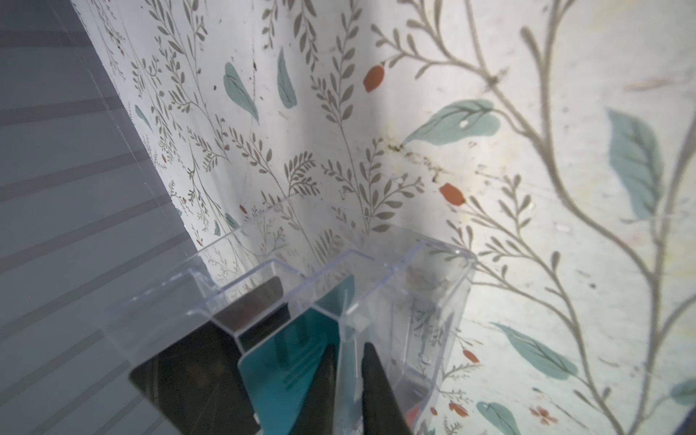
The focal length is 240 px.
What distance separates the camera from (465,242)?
0.099 metres

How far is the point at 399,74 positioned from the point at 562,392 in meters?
0.140

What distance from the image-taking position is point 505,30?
0.065m

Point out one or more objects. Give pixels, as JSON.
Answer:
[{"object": "clear acrylic rack", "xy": [425, 285]}, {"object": "teal credit card", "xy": [285, 358]}]

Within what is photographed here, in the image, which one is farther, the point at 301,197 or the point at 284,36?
the point at 301,197

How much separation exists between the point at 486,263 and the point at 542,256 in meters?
0.019

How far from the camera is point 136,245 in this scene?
31.5cm

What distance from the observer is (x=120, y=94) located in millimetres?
242

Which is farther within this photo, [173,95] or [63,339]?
[63,339]

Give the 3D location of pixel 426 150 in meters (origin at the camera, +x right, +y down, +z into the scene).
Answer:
(0.029, -0.024, 0.092)

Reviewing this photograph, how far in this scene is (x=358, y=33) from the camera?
87 millimetres

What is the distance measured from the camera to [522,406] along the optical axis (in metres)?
0.121

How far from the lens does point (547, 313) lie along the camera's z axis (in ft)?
0.305

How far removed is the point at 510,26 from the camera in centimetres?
6.4

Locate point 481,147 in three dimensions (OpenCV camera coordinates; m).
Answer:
(0.044, -0.022, 0.081)

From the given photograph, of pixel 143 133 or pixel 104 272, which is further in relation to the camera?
pixel 104 272

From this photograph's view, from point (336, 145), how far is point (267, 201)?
80mm

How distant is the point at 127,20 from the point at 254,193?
0.143m
